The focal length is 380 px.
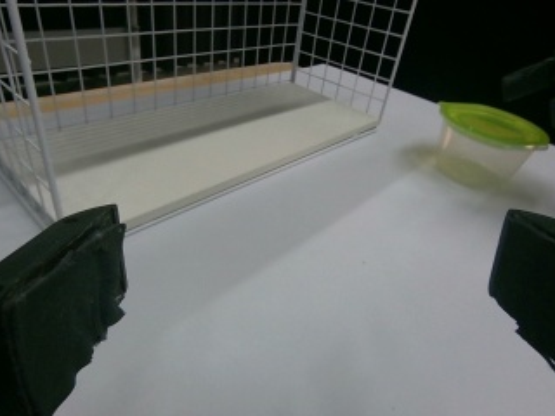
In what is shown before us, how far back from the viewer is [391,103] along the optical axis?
0.604 m

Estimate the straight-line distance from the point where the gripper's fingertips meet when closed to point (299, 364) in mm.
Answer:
120

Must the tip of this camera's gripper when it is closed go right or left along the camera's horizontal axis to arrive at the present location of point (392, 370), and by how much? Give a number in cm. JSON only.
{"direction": "right", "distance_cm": 5.6}

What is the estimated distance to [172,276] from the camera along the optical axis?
242mm

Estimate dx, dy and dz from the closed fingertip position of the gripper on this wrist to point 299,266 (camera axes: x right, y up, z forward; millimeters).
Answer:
(7, -34, 154)

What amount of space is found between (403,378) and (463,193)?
0.811 ft

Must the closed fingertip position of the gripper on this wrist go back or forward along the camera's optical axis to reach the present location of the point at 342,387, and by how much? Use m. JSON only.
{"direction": "forward", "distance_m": 0.083}

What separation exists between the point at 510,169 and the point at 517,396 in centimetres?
24.7

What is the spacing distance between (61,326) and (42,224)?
236 mm

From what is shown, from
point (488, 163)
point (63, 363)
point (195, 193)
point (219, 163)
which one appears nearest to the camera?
point (63, 363)

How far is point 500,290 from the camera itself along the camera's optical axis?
3.47 inches

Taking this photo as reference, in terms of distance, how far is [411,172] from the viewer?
1.355 ft

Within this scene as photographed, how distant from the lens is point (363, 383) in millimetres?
201

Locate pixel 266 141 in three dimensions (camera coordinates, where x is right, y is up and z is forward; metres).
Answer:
(-0.012, 0.069, 0.391)

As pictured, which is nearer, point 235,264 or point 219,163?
point 235,264

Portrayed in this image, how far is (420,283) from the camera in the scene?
0.270 meters

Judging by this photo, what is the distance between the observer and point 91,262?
0.237 feet

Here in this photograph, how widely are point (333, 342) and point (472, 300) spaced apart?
0.114 metres

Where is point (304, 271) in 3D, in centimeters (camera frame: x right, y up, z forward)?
(1.9, -4.4, 26.4)

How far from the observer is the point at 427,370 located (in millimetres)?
213

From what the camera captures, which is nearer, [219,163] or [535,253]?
[535,253]

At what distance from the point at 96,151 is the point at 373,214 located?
0.250 m

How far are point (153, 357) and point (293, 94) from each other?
0.413 meters

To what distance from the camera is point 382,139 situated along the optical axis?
47.6 centimetres

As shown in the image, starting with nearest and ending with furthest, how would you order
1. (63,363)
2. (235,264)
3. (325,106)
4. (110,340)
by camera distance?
1. (63,363)
2. (110,340)
3. (235,264)
4. (325,106)

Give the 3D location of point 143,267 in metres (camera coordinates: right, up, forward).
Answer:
(-0.088, -0.039, 0.244)

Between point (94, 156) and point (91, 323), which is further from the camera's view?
point (94, 156)
